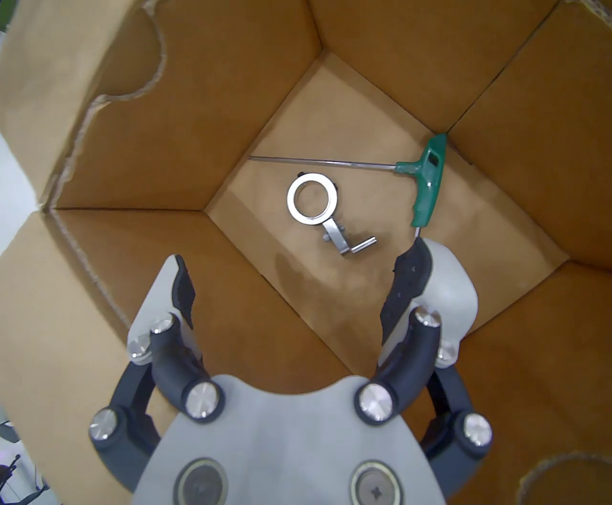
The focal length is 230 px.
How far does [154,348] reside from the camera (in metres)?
0.071

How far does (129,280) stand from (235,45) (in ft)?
0.604

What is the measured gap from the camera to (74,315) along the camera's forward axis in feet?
0.444

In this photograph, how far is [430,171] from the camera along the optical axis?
0.610ft

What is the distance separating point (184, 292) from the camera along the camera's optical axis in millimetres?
101

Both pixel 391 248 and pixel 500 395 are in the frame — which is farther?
pixel 391 248

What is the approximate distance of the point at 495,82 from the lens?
0.107 meters

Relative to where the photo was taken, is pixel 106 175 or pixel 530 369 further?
pixel 106 175

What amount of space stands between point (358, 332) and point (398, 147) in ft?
0.610

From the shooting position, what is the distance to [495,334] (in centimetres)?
17.4

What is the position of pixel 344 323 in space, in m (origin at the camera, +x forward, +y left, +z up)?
(0.238, -0.049, -0.088)

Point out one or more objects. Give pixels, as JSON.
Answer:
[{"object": "metal ring clamp", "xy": [330, 231]}]

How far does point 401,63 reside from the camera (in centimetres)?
15.1

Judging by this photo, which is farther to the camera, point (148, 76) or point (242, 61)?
point (242, 61)

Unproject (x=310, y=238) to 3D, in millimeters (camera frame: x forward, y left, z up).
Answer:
(240, -12, 3)

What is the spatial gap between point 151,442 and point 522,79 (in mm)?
201

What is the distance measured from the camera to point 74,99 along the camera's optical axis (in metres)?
0.116

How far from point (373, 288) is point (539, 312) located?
12.9 centimetres
